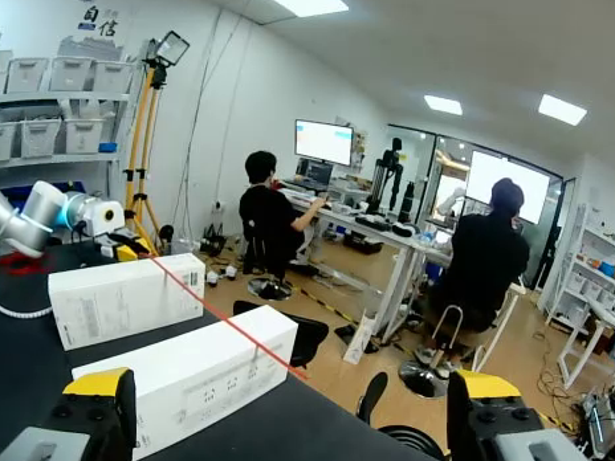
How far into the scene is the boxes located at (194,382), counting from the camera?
0.8 feet
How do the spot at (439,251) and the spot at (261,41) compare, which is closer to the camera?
the spot at (439,251)
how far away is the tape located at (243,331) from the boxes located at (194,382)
0.3 feet
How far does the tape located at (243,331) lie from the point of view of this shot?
1.0 feet
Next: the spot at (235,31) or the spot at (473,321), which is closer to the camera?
the spot at (473,321)
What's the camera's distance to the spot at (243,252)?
8.9 feet
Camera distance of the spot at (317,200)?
6.8 feet
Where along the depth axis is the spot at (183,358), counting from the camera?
0.8 feet
